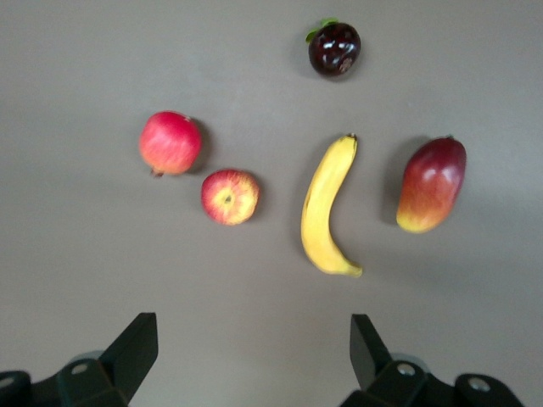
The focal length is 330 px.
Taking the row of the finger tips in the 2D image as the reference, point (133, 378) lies below it.
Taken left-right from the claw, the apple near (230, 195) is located 4.4 centimetres to the left.
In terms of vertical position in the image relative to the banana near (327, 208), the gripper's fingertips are further down.
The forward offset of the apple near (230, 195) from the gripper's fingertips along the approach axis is 24.7 centimetres.
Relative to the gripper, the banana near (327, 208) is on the right.
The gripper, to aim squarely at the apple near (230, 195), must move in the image up.
